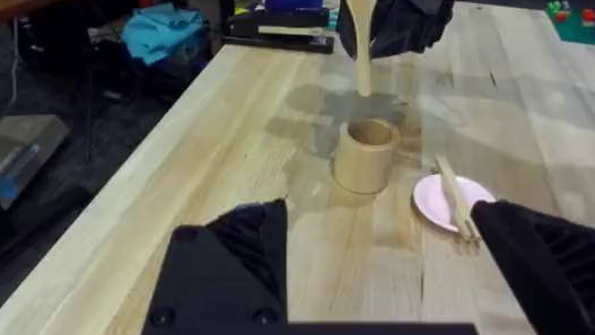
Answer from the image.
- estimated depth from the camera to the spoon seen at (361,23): 33 cm
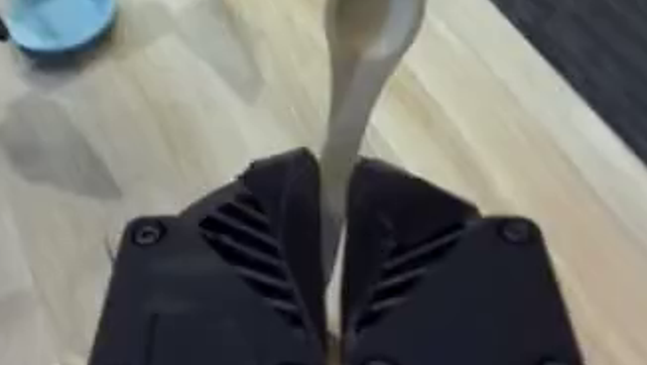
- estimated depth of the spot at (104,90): 50 cm
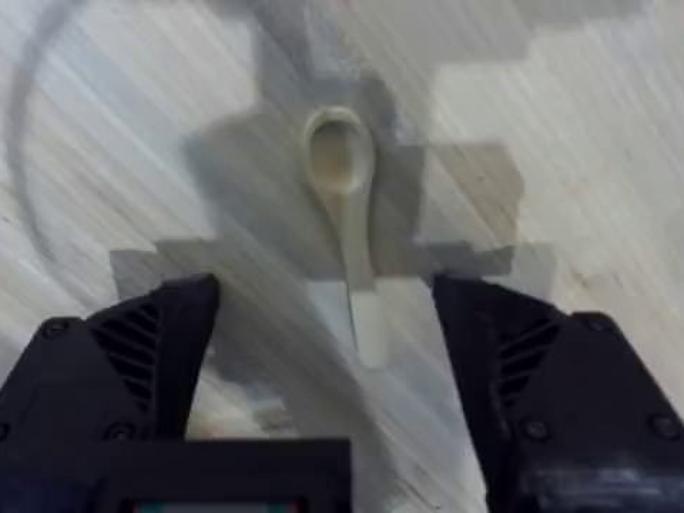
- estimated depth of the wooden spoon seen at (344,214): 19 cm
